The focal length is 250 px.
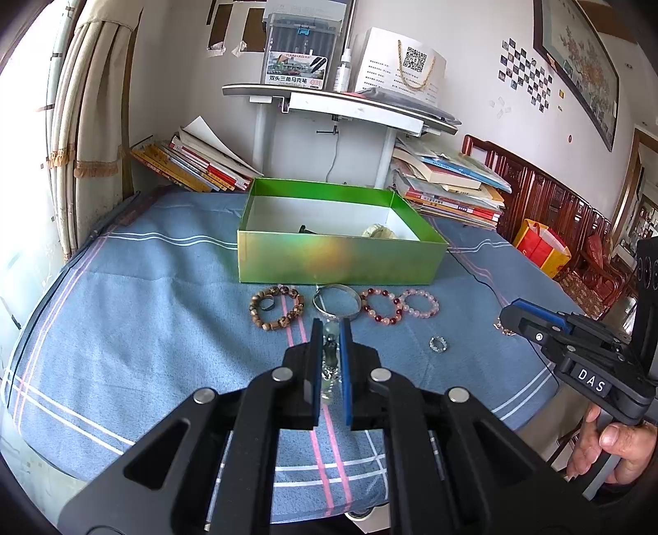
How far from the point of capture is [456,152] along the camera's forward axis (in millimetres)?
634

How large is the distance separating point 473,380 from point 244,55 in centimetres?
80.1

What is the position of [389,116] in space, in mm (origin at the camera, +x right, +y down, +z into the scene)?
(106, -254, 384)

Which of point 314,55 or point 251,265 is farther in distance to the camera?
point 314,55

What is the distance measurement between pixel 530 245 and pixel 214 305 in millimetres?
1061

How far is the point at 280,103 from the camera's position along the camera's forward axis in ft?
1.195

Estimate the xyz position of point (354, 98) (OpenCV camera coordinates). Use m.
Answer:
(0.043, -0.273, 0.361)

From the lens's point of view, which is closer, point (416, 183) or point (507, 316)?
point (507, 316)

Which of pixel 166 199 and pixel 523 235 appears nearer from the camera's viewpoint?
pixel 166 199

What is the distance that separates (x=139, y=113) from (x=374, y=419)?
0.675 meters

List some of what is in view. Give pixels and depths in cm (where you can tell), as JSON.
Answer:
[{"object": "table", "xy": [123, 329], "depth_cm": 20.0}, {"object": "small ring", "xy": [438, 344]}, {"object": "green box", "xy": [341, 264], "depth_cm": 31.0}, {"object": "pale green beaded charm", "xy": [330, 358], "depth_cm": 12.2}]

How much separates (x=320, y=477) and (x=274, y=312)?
0.181 metres

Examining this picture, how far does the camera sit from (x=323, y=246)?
29.0 cm

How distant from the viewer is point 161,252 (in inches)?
12.44

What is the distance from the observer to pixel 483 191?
0.569m

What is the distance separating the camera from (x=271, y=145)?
0.633 meters

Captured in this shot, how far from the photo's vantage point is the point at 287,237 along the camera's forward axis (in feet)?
0.901

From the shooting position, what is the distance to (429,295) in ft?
1.105
